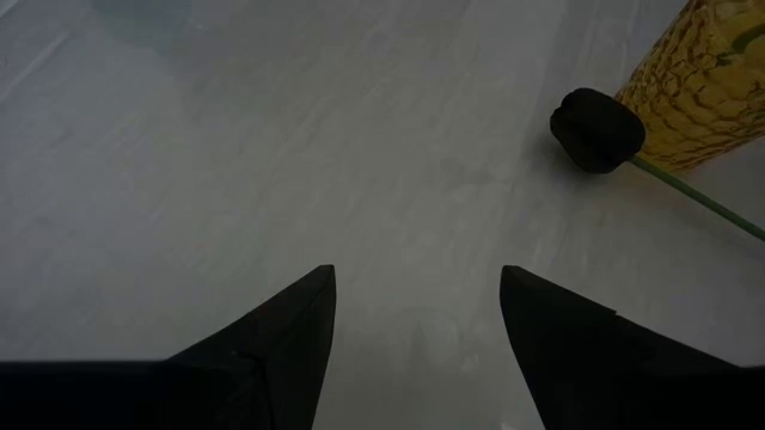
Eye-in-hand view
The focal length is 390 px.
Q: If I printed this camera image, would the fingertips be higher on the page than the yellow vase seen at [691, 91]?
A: no
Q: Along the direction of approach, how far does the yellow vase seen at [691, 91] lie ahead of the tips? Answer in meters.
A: 0.081
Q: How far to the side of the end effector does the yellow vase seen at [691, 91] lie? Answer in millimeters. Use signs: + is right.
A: +124
